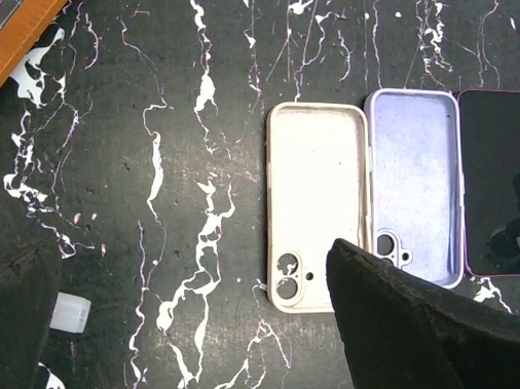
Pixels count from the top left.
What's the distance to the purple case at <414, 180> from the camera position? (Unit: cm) About 33.8 cm.
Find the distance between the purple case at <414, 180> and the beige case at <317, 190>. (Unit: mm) roughly 79 mm
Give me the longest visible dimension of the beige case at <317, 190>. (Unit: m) About 0.154 m, I think.
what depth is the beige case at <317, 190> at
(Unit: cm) That's 32.8 cm.
